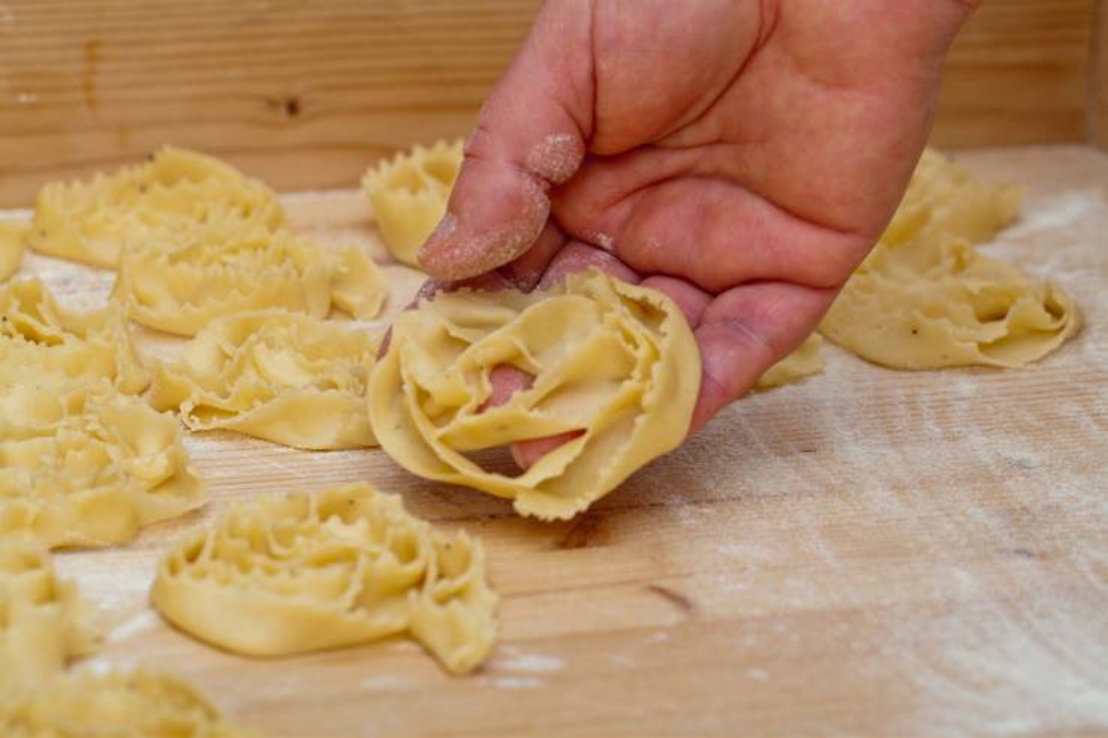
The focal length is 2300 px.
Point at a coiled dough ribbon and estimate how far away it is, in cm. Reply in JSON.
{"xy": [328, 578], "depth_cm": 53.7}
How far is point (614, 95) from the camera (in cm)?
61.9
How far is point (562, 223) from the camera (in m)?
0.651
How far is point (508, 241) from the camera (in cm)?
60.2
